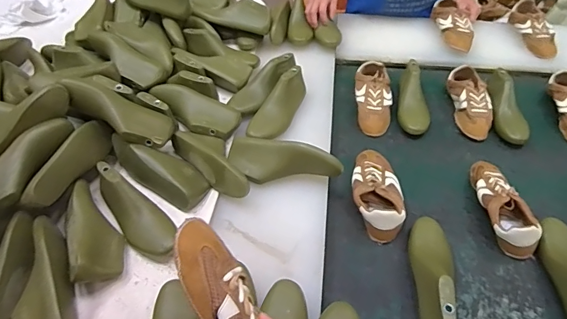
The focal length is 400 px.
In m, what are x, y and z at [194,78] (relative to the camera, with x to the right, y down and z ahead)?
(-0.221, -0.201, 0.996)

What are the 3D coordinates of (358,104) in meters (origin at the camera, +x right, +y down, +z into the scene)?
(0.198, -0.145, 1.054)

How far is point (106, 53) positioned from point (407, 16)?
3.073ft

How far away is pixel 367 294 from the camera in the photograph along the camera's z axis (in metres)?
0.740

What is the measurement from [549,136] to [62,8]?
155.6cm

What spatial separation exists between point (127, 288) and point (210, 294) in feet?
1.263

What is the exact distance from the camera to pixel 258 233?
0.786 meters

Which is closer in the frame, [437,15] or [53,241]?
[53,241]

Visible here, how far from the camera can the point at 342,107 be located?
3.610 ft

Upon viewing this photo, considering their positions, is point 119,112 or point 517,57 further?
point 517,57

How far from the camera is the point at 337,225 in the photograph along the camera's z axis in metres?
0.846

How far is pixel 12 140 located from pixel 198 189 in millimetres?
361

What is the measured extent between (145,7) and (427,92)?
840 millimetres

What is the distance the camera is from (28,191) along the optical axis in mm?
726

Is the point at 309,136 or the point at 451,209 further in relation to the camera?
the point at 309,136

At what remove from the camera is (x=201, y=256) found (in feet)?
1.345

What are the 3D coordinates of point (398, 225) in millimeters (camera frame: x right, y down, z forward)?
(229, 130, 798)

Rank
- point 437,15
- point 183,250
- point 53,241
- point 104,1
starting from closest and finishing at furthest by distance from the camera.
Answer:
point 183,250, point 53,241, point 104,1, point 437,15

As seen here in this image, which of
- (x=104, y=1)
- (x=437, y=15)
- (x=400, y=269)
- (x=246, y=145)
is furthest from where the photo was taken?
(x=437, y=15)

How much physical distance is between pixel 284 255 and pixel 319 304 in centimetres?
11.4

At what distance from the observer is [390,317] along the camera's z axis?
71.0cm

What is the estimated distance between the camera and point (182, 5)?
112.1 centimetres

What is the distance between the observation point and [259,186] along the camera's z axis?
86.2 centimetres
